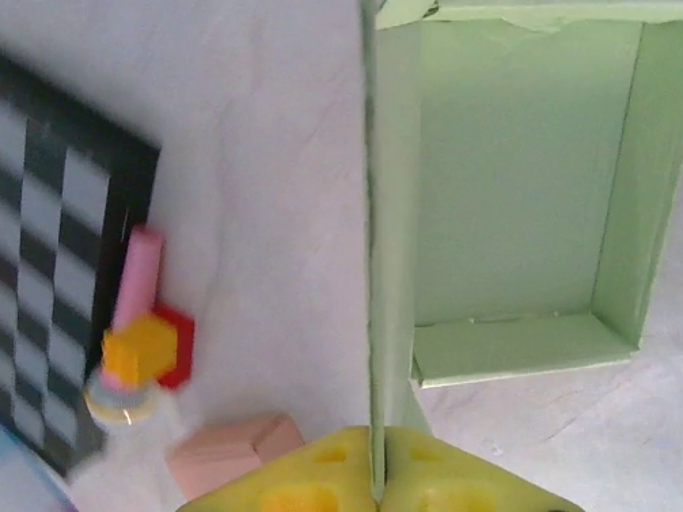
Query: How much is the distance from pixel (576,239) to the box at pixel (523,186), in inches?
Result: 1.5 inches
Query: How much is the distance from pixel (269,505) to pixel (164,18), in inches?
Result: 13.3 inches
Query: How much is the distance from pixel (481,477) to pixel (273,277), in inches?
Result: 11.9 inches
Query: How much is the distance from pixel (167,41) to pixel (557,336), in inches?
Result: 11.4 inches
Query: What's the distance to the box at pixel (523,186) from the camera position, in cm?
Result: 23.2 centimeters
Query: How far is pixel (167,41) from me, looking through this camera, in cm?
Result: 34.2 centimeters
